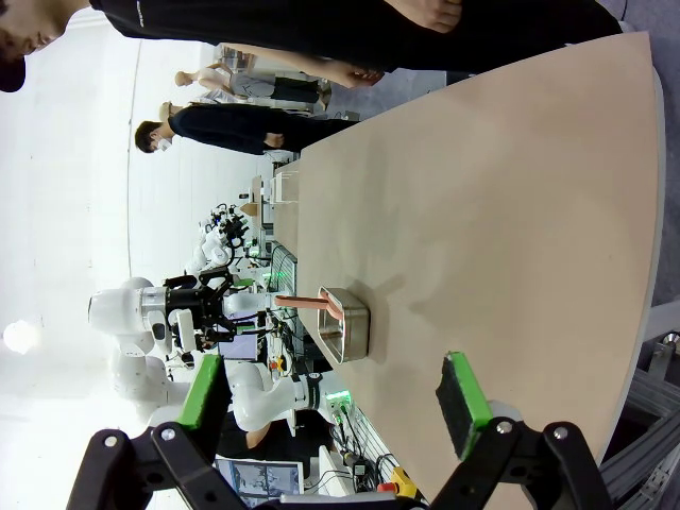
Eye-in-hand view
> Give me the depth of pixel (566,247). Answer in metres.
~0.299 m
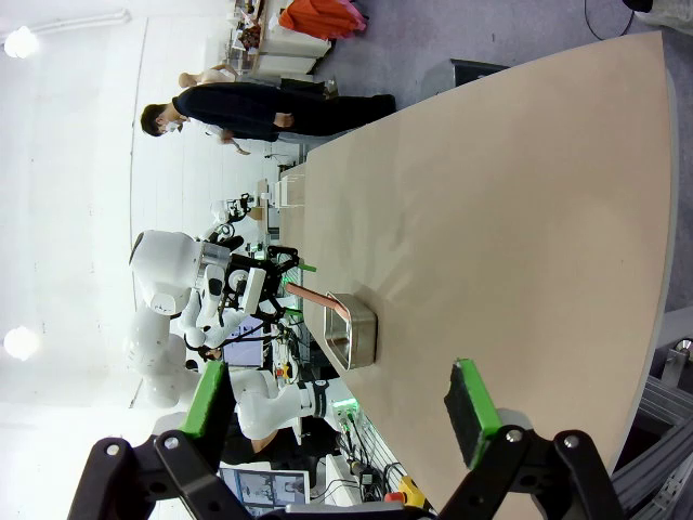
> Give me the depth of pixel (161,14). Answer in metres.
~4.011 m
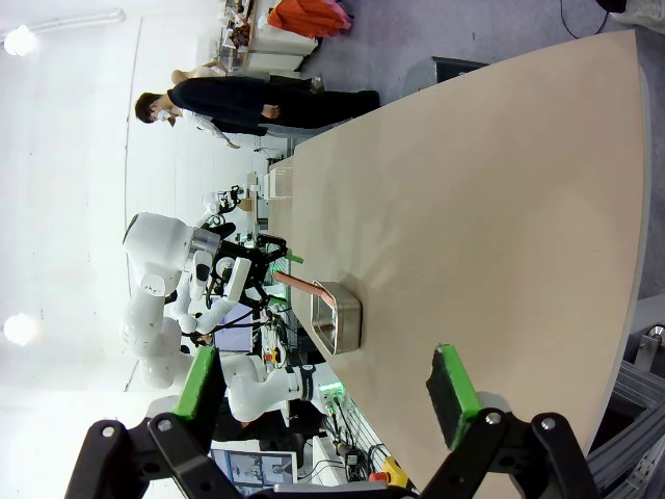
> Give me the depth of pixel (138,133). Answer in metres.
~4.277 m
